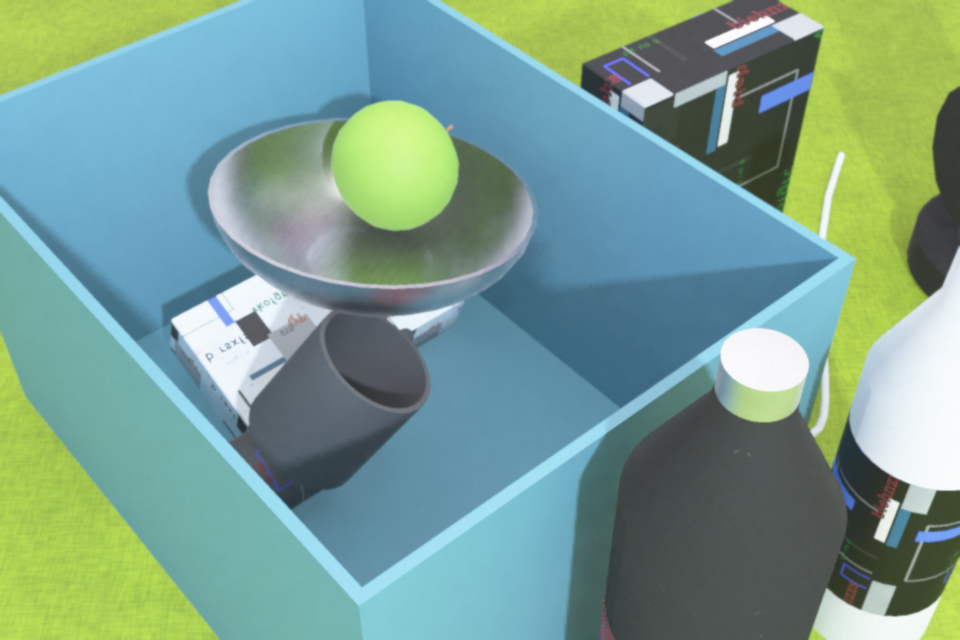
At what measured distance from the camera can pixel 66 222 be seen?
30.41 inches

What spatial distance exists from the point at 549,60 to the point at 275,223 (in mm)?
464

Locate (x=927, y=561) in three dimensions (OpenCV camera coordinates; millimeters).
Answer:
(228, 123, 632)

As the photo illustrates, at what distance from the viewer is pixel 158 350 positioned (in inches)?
33.89

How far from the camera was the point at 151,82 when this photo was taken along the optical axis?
0.758 metres

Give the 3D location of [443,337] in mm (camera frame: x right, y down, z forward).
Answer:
(-26, 12, 870)

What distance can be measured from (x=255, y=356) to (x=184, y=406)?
9.98 inches

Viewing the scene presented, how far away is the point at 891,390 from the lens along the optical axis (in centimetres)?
57.7

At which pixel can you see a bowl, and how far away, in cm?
(334, 242), 74.5 cm

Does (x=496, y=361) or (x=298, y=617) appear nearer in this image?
(x=298, y=617)

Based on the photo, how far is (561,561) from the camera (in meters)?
0.566

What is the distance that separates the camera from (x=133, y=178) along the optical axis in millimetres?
789

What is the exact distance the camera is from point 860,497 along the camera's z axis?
2.042 ft

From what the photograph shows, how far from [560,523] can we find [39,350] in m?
0.347

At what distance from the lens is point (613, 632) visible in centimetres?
52.6

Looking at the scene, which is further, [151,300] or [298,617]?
[151,300]

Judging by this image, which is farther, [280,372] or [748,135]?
[748,135]

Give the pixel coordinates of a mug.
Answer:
(329, 413)

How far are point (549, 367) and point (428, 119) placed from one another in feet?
0.690
